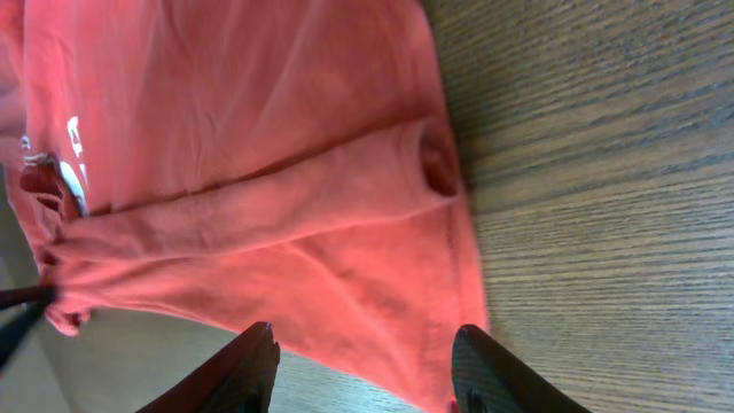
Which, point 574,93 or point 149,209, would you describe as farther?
point 149,209

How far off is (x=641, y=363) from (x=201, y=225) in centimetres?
23.9

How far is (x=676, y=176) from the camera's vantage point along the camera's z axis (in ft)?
0.34

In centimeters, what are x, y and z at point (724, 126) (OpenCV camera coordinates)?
(9.4, -2.0, 9.6)

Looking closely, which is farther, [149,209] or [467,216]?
[149,209]

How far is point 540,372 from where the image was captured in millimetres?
143

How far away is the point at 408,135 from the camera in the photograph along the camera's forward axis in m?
0.14

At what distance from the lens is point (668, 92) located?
10.0cm

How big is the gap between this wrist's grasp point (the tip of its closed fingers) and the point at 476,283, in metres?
0.07

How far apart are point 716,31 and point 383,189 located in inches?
4.28

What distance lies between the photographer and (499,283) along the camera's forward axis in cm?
14.4

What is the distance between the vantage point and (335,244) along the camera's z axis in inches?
7.33

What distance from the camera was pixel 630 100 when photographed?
105 millimetres

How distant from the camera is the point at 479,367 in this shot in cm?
7.6

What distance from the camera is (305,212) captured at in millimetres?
187

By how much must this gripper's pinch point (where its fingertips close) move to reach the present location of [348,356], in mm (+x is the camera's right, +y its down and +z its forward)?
(-9, 49, 111)

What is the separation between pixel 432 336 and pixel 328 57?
132 millimetres

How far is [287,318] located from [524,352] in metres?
0.14

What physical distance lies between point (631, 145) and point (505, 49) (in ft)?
0.16

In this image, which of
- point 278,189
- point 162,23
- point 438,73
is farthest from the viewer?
point 162,23

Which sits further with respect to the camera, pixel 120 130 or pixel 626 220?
pixel 120 130

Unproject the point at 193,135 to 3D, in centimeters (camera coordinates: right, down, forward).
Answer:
(-10.7, -4.3, 23.2)

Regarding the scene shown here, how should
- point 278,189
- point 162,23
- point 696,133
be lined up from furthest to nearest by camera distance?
1. point 162,23
2. point 278,189
3. point 696,133

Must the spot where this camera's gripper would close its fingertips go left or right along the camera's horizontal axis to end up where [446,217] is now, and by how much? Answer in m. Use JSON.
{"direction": "right", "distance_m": 0.033}

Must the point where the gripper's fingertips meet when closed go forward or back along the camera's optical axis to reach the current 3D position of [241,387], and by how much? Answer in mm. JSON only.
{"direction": "back", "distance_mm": 23}

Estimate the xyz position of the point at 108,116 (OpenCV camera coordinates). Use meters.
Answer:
(-0.204, -0.071, 0.294)

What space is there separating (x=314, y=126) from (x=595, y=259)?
0.12m
